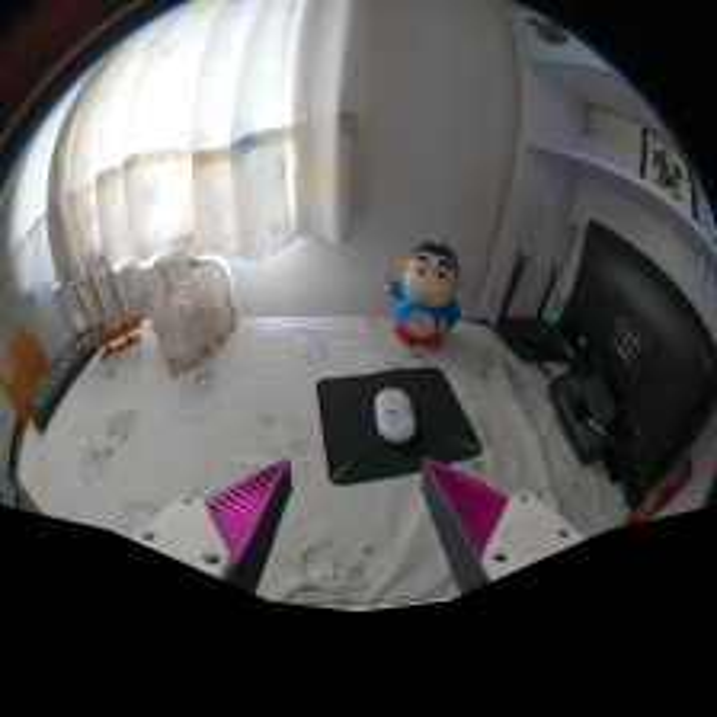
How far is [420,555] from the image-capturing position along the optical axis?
0.961 feet

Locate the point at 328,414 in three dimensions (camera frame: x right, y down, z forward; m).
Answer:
(-0.051, 0.094, 0.455)

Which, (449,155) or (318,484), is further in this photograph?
(449,155)

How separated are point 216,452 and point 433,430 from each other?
354 millimetres

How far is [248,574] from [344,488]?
1.039 feet

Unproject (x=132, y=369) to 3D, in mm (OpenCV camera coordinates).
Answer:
(-498, 27, 463)

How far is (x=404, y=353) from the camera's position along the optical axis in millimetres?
585

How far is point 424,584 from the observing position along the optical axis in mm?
260

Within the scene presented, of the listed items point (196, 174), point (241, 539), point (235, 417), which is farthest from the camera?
point (196, 174)

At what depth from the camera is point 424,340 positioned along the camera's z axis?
585mm

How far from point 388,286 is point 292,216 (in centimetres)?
34.3

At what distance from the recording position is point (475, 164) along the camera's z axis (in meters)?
0.61

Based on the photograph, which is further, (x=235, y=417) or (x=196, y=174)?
(x=196, y=174)

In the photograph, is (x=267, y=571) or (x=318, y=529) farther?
(x=318, y=529)

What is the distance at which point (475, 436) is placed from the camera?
43.9 centimetres

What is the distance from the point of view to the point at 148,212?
53.9 cm

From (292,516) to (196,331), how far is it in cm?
38.7

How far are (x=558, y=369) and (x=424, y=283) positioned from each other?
44.5 cm

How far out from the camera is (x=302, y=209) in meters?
0.67

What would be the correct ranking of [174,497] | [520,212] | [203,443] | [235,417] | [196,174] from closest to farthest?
[174,497] < [203,443] < [235,417] < [196,174] < [520,212]

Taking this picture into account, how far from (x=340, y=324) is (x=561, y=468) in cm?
56.8

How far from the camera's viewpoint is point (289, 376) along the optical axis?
20.17 inches

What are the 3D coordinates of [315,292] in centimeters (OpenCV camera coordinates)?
(-14.0, -20.8, 88.2)
